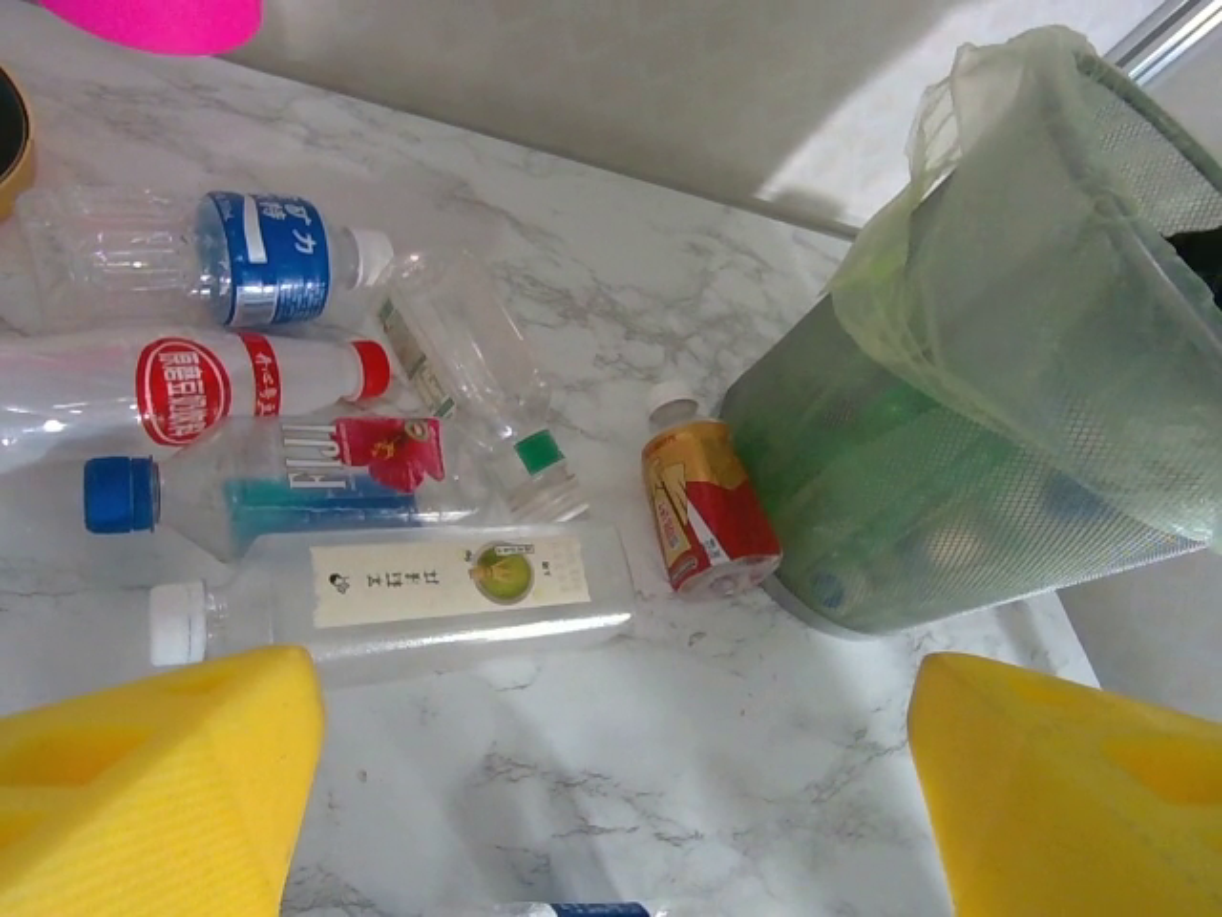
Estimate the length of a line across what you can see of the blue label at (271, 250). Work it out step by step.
Real size ≈ 5.9 cm
Edges: (265, 196), (279, 321)
Apparent size = √((279 − 265)² + (321 − 196)²) = 126 px
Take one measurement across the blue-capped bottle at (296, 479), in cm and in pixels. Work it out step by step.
Real size ≈ 16.2 cm
Edges: (85, 511), (474, 453)
Apparent size = √((474 − 85)² + (511 − 453)²) = 393 px
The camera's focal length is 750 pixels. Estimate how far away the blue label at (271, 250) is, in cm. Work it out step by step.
Distance from the camera = focal length × real size / apparent size = 750 × 5.9 / 126 = 35.1 cm
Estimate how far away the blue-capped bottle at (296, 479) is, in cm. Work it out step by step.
Distance from the camera = focal length × real size / apparent size = 750 × 16.2 / 393 = 30.9 cm
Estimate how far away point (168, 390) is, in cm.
30.2
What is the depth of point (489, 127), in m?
0.592
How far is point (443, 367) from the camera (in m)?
0.386
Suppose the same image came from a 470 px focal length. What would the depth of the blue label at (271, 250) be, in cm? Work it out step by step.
Distance from the camera = focal length × real size / apparent size = 470 × 5.9 / 126 = 22.0 cm
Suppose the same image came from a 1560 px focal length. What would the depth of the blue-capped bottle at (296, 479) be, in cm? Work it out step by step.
Distance from the camera = focal length × real size / apparent size = 1560 × 16.2 / 393 = 64.3 cm
